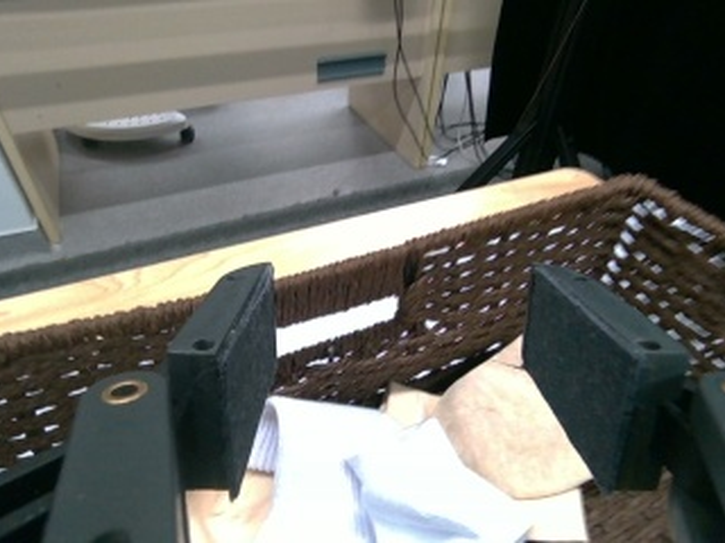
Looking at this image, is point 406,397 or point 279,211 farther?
point 279,211

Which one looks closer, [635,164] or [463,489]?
[463,489]

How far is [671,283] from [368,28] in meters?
1.321

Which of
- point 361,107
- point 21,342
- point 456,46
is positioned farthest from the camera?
point 361,107

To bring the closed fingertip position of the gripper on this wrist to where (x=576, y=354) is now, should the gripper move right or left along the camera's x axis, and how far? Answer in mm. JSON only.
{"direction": "right", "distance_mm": 30}

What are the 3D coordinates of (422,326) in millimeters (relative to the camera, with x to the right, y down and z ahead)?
(32, 30, 266)

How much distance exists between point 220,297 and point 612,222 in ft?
0.873

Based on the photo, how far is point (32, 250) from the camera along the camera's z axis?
1.341 metres

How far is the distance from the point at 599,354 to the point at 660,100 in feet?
4.772

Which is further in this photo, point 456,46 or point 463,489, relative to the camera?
point 456,46

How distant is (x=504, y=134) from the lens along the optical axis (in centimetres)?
161.4

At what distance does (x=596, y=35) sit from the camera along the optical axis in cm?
128.0

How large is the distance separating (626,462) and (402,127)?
176.0 cm

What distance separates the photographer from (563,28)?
1259 mm

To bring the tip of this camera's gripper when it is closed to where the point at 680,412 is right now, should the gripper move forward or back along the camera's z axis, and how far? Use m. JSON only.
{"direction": "back", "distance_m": 0.045}

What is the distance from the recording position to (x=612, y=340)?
7.5 cm

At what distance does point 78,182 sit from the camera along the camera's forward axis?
1611 mm

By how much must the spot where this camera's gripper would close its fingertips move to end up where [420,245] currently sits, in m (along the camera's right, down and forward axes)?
(0.021, -0.020, 0.122)

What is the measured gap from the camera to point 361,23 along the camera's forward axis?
1.371 m

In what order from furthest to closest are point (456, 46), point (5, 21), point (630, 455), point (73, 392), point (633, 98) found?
1. point (456, 46)
2. point (633, 98)
3. point (5, 21)
4. point (73, 392)
5. point (630, 455)

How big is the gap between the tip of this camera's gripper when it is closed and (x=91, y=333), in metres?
0.133

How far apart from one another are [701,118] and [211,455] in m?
1.438

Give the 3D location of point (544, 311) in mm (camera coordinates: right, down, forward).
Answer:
(35, 8, 96)

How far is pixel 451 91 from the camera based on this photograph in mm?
1724

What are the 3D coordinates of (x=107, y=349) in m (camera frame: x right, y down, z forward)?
(-0.102, 0.031, 0.193)

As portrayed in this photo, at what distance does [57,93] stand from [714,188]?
1.602 m

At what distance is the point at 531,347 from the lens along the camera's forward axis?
103 mm
